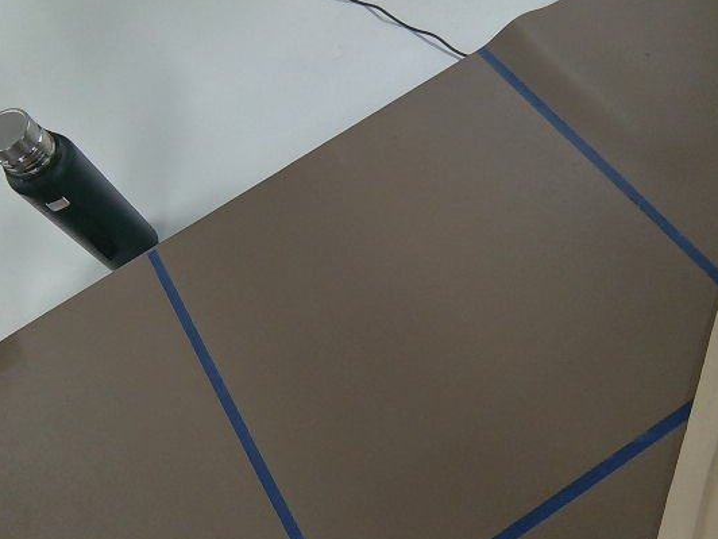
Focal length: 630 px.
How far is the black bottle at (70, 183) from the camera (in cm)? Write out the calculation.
Real size ≈ 6.7 cm
Opposite edges: (42, 212), (91, 163)
Size in the image = √((91 - 42)² + (212 - 163)²) = 69 px
Distance = focal length · real size / size in the image = 630 · 6.7 / 69 = 61.2 cm
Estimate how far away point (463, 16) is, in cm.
82.7
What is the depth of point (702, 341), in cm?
50.2
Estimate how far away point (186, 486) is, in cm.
52.5
